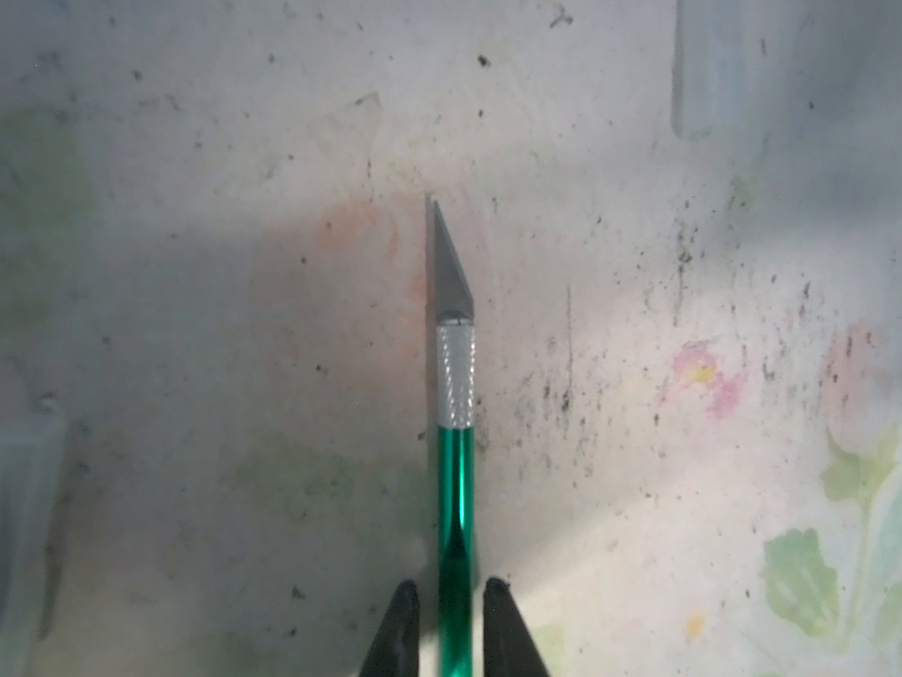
required vertical fingertip shift to the green carving knife, wrist frame = 5.5 centimeters up
